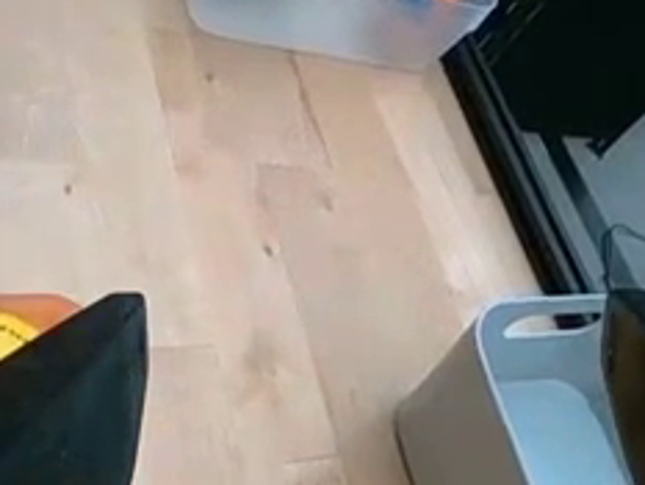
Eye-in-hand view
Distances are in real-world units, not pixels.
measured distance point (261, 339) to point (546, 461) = 154 mm
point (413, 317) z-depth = 467 mm
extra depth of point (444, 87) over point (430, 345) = 123 mm
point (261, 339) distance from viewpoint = 418 mm
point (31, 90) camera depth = 435 mm
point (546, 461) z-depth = 450 mm
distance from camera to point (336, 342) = 436 mm
